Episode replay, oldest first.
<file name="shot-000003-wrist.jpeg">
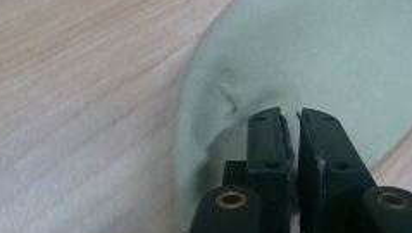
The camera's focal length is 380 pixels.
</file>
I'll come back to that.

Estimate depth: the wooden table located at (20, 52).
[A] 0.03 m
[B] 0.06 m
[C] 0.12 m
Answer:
[C]
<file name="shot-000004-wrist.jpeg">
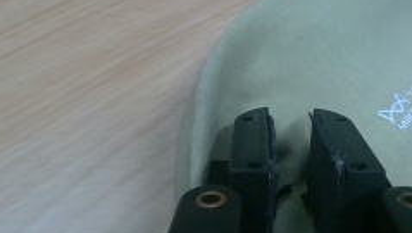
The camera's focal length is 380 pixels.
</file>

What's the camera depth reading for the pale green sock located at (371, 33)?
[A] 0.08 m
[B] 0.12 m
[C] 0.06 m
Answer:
[B]
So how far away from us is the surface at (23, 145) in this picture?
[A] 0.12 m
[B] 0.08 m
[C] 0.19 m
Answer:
[A]
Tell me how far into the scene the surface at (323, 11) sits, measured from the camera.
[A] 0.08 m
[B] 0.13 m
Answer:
[B]
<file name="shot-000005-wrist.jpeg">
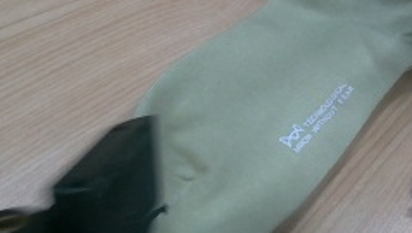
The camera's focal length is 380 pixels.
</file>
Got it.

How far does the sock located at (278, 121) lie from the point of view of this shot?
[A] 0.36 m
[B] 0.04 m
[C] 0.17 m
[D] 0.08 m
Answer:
[C]
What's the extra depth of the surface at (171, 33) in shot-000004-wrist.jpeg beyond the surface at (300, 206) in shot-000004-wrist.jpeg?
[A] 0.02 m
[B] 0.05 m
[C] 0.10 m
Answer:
[B]
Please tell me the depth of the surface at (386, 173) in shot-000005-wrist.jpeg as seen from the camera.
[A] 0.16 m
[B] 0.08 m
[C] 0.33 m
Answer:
[A]
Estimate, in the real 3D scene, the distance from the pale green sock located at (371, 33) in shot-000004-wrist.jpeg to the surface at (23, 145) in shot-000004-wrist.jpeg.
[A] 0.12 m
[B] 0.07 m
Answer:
[A]
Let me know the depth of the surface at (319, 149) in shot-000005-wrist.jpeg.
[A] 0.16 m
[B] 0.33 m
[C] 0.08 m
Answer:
[A]
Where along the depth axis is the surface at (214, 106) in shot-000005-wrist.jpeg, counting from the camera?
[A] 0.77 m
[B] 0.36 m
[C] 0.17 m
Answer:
[C]
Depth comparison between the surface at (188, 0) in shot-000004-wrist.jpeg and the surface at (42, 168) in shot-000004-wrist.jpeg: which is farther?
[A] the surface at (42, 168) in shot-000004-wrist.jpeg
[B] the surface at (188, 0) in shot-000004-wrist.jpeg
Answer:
[B]
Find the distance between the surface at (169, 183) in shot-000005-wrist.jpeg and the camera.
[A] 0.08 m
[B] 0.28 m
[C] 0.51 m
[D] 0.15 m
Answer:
[D]
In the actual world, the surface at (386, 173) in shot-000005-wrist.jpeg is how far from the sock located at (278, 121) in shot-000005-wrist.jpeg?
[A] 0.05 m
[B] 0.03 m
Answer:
[A]
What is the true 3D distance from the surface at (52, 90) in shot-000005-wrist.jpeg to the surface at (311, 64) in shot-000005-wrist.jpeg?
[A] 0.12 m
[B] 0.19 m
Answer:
[A]
